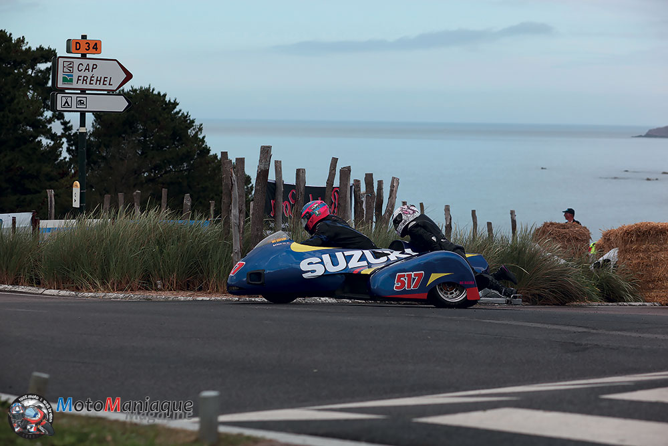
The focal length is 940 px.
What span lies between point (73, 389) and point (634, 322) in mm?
8461

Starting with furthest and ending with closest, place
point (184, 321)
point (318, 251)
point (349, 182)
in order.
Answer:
point (349, 182) → point (318, 251) → point (184, 321)

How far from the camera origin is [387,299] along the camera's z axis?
1420cm

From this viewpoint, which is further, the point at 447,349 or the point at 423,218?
the point at 423,218

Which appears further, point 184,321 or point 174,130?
point 174,130

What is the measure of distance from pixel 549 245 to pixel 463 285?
6.67 meters

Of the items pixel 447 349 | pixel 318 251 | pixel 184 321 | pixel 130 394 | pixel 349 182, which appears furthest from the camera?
pixel 349 182

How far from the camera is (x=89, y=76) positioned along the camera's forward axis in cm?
2011

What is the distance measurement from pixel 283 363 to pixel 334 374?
0.68 metres

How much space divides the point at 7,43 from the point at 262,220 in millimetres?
33583

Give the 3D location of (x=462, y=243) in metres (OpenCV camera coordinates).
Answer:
(2.75, 0.44, 20.19)

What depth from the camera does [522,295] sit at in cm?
1866

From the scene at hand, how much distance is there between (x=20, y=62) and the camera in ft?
157

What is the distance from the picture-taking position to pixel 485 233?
21.4 m

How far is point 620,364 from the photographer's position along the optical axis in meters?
9.11

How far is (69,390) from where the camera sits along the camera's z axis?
7297 mm

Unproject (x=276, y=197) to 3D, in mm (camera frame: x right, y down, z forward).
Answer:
(-1176, -517, 19203)

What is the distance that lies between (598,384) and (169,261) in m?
10.7

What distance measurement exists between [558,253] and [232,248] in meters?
7.26

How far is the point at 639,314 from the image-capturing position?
1527 centimetres

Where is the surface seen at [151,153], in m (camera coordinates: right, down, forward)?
(-10.32, -3.94, 53.47)

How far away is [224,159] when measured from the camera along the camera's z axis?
62.3 ft

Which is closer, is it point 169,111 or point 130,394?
point 130,394
